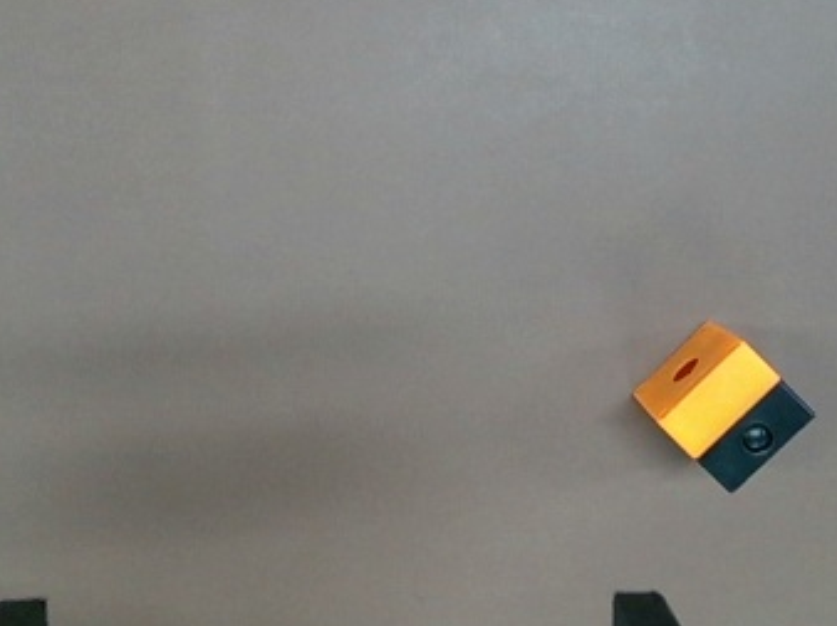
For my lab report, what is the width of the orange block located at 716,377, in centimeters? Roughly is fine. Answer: About 7 centimeters.
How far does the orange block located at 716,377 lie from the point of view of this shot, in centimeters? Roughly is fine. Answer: It's about 57 centimeters away.
